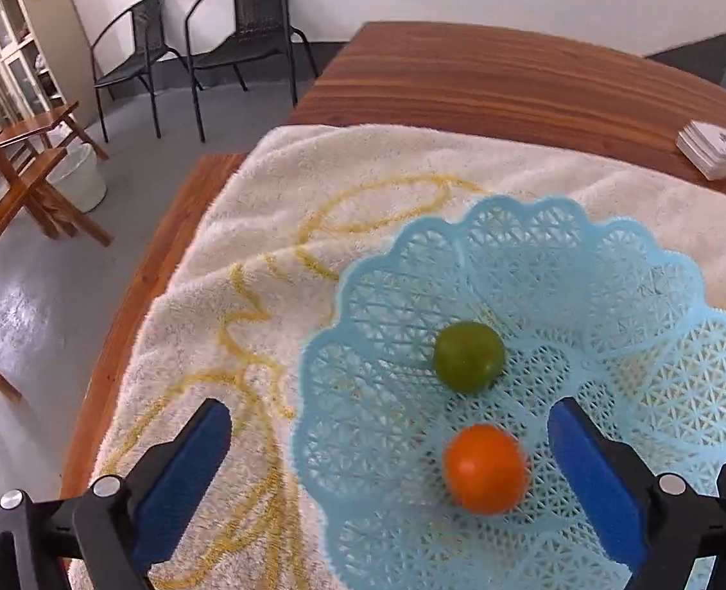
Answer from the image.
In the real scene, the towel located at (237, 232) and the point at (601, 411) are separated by 0.26 metres, point to point.
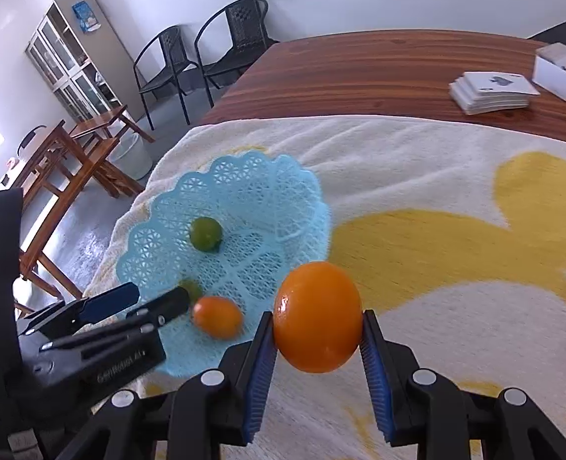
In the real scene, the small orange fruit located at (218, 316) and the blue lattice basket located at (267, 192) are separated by 0.13 metres, point to point.
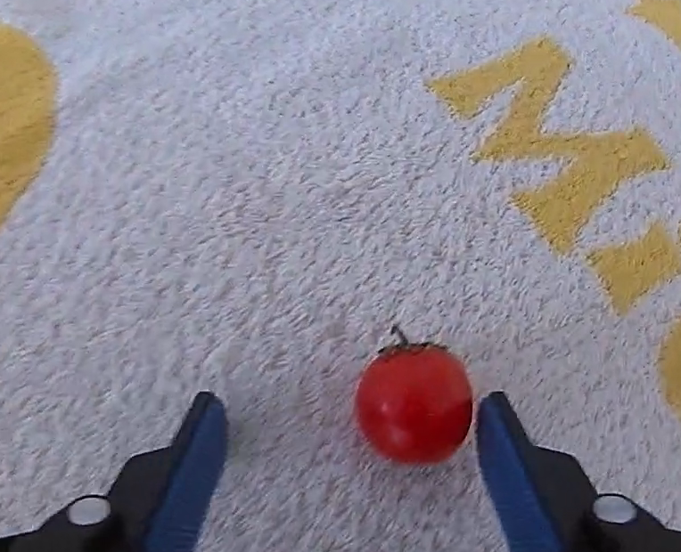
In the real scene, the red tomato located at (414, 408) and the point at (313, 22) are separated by 0.14 metres, point to point.
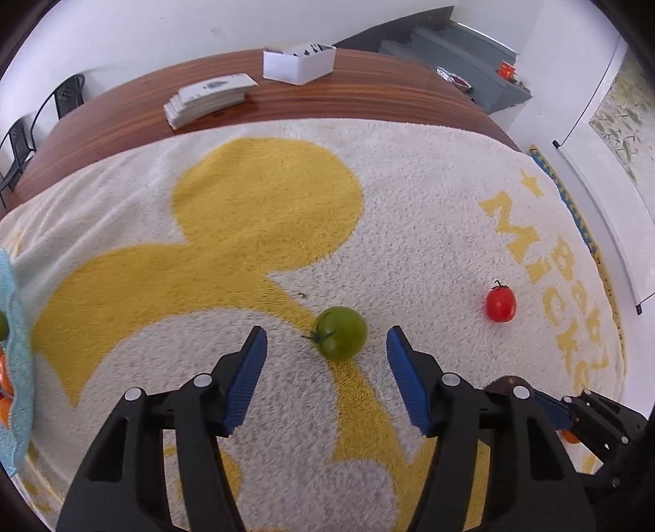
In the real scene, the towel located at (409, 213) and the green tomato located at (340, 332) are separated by 0.12 metres, point to point.
